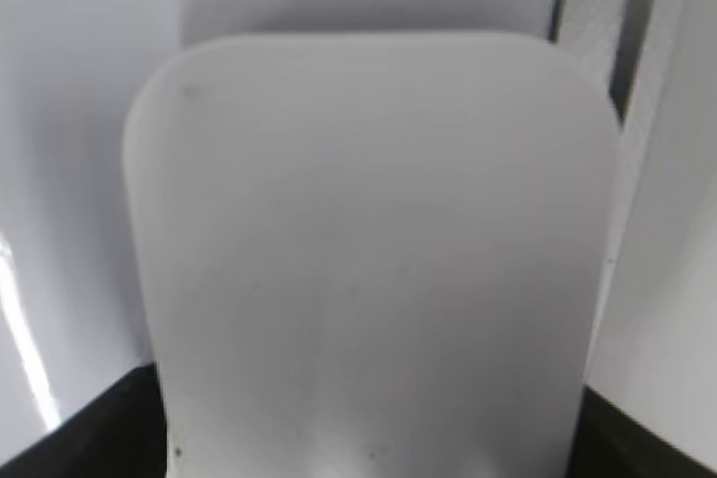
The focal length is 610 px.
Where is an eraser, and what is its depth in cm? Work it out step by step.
Location: (371, 286)
Edges: (147, 314), (593, 314)
Size in the image = 593 − 147 = 446 px
Physical size ≈ 6.8 cm
Depth = focal length × physical size / size in the image = 610 × 6.8 / 446 = 9.3 cm
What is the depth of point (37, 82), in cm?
10.3
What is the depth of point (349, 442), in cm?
9.8
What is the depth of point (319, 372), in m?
0.093
